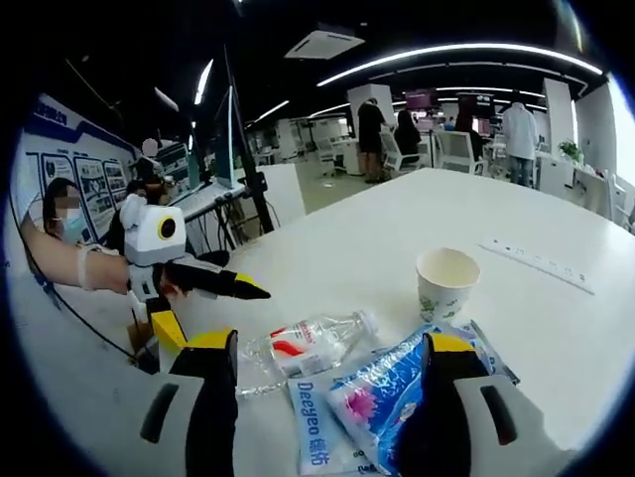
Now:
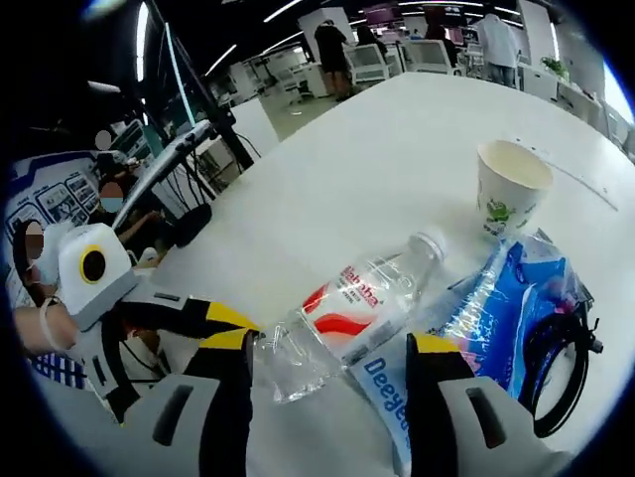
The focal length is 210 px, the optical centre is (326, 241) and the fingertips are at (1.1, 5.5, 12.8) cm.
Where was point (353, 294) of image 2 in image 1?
[299, 334]
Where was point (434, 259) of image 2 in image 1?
[363, 330]
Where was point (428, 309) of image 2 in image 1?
[354, 362]
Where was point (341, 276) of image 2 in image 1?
[298, 324]
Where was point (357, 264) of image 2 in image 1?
[309, 320]
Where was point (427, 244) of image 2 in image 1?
[360, 320]
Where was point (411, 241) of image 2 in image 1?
[353, 315]
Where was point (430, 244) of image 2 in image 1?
[363, 320]
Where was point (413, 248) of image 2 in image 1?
[353, 319]
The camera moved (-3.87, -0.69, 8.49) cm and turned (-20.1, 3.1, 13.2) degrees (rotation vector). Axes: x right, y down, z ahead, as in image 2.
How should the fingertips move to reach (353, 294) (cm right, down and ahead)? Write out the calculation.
Match in image 1: (299, 334)
Lens distortion: small
With the camera's turn undone = (299, 334) rotated by (20.1, -3.1, -13.2) degrees = (302, 260)
Parallax in x = 302 - 353 = -51 px
Pixels from centre = 302 - 326 = -24 px
Depth = (focal length · move right - pixels from centre · move ahead) / parallax = (210 · (-3.87) - (-24) · 8.49) / (-51) = (-812.7 - (-203.76)) / (-51) = -608.94 / (-51) = 11.9 cm
Right of the camera = (x - centre x) · depth / focal length = (353 - 326) · 11.9 / 210 = 1.5 cm
Down from the camera = (y - centre y) · depth / focal length = (294 - 241) · 11.9 / 210 = 3.0 cm
From the fingertips = (right, down, depth) - fingertips = (1.5, 3.0, 11.9) - (1.1, 5.5, 12.8) = (0.4, -2.5, -0.9) cm
Between the fingers? no
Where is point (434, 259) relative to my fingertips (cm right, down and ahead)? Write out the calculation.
Match in image 1: (363, 330)
Lens distortion: small
With the camera's turn undone = (363, 330) rotated by (20.1, -3.1, -13.2) degrees = (359, 243)
Parallax in x = 359 - 434 = -75 px
Pixels from centre = 359 - 326 = 33 px
Depth = (focal length · move right - pixels from centre · move ahead) / parallax = (210 · (-3.87) - 33 · 8.49) / (-75) = (-812.7 - 280.17) / (-75) = -1092.87 / (-75) = 14.6 cm
Right of the camera ≈ 8.3 cm
Down from the camera ≈ 1.4 cm
From the fingertips = (right, down, depth) - fingertips = (8.3, 1.4, 14.6) - (1.1, 5.5, 12.8) = (7.2, -4.1, 1.8) cm
Between the fingers? no
